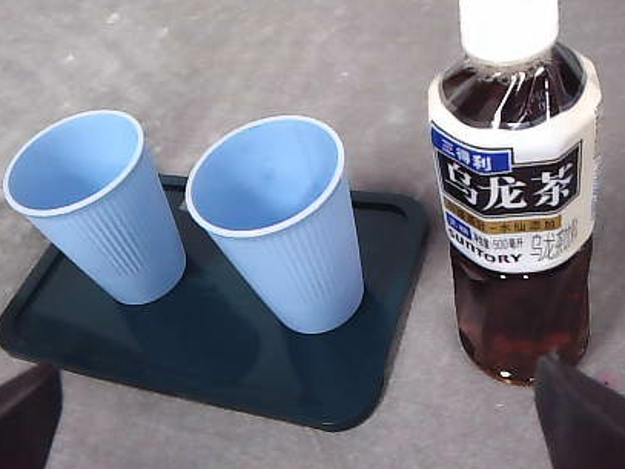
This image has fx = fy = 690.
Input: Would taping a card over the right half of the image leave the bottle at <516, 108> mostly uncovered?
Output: No.
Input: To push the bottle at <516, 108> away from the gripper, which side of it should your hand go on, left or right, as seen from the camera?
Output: Left.
